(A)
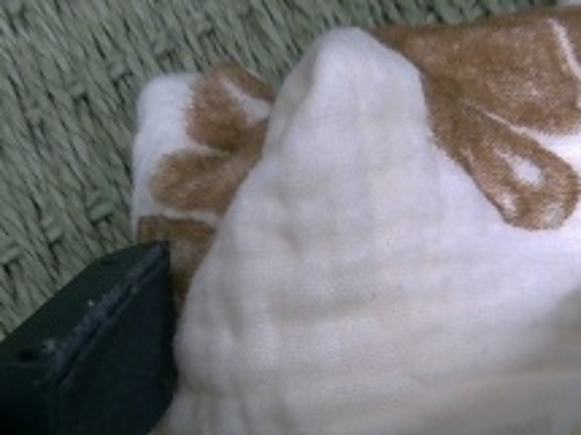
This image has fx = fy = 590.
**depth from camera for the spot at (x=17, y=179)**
5.3 in

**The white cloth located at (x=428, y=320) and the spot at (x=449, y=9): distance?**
3.1 in

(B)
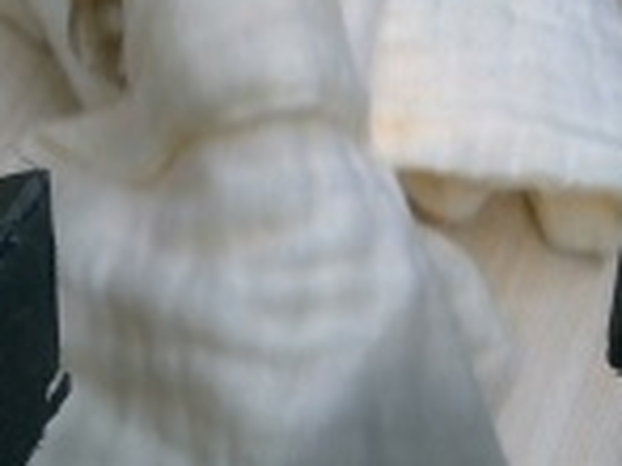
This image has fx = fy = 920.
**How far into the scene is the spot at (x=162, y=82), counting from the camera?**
4.8 in

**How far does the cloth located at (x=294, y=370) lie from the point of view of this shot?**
4.6 in

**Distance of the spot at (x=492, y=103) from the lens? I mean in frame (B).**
6.3 in

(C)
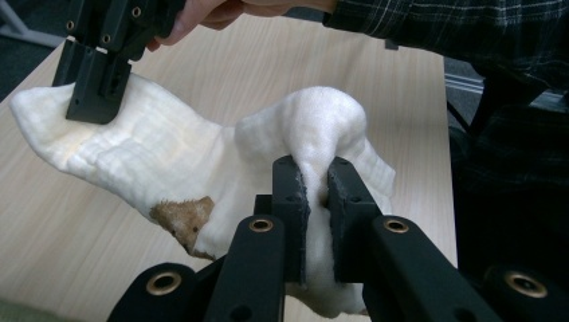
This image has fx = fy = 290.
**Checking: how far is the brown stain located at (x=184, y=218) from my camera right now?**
5.3 in

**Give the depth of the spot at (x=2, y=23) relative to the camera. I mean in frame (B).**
6.9 in

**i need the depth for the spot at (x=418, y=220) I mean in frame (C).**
12.7 in

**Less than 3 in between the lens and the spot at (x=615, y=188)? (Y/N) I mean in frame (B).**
N

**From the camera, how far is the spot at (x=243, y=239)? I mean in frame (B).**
4.7 in

